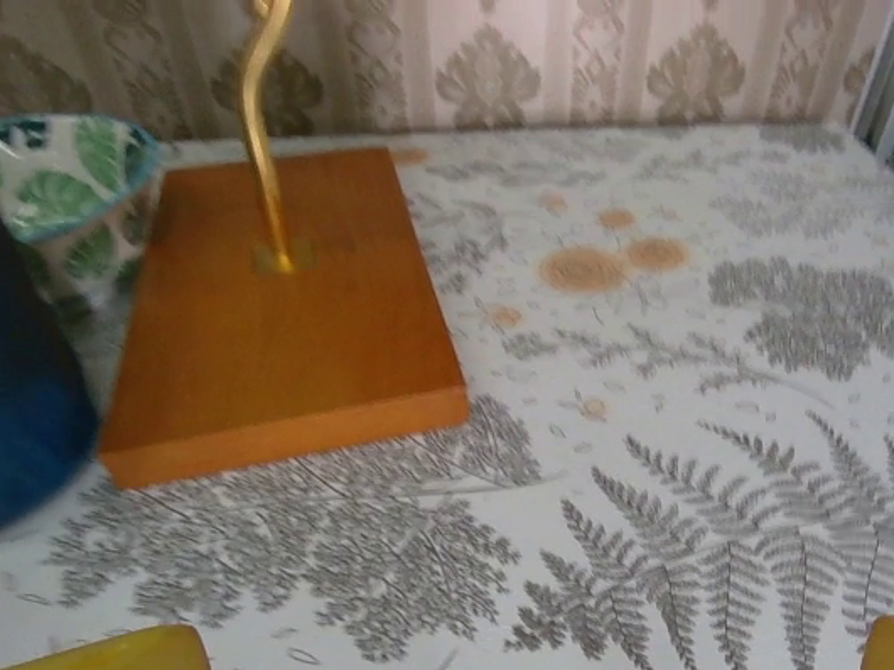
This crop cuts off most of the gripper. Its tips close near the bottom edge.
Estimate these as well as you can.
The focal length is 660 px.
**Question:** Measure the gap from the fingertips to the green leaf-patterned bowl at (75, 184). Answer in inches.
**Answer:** That's about 13.3 inches.

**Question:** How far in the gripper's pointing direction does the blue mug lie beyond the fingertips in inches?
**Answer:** Around 4.4 inches forward.

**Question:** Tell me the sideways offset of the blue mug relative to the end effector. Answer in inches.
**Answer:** About 5.9 inches left, I think.

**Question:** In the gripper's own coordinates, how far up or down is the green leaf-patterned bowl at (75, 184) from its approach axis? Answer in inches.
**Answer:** You'd move 1.4 inches up.

